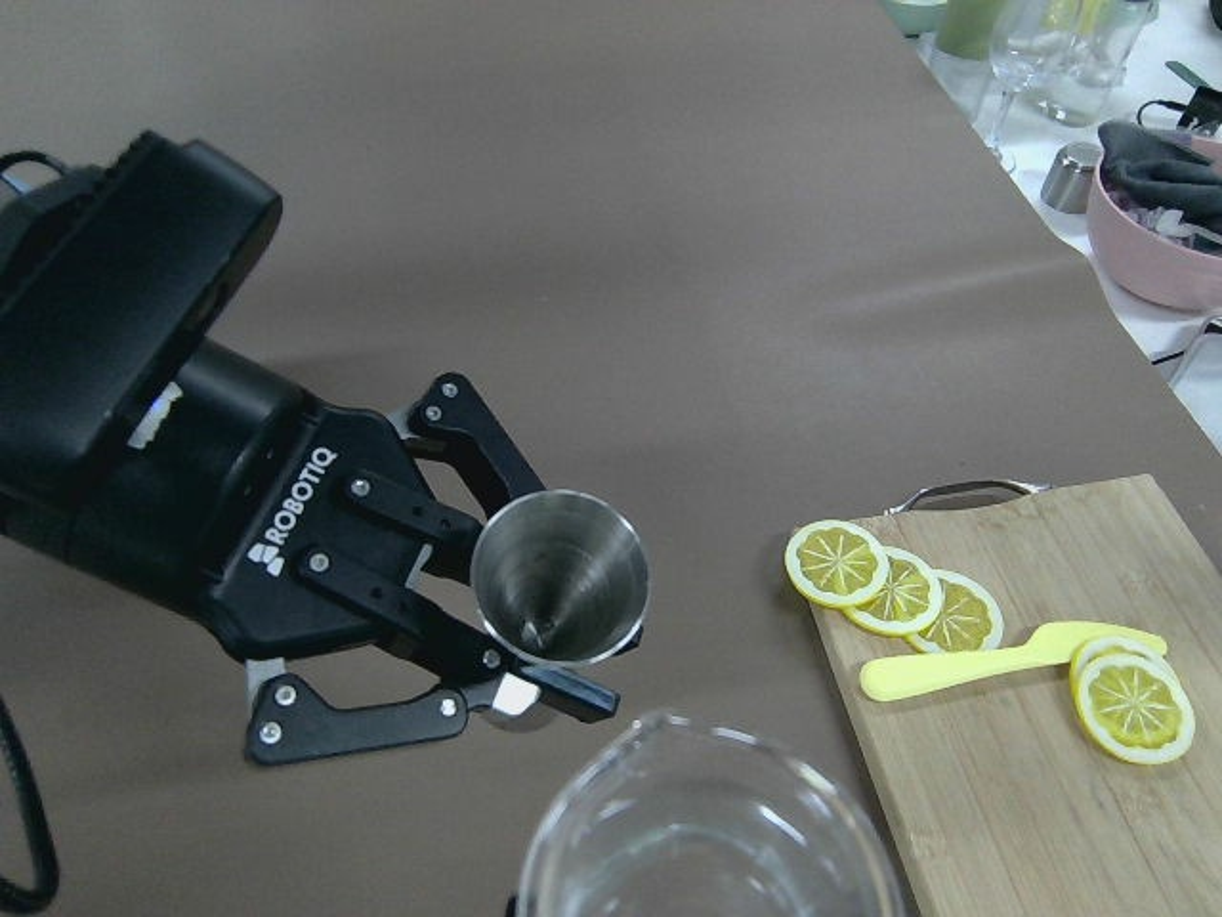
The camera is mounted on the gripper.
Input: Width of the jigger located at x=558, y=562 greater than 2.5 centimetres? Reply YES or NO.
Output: YES
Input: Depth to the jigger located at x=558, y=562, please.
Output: 10.3 inches
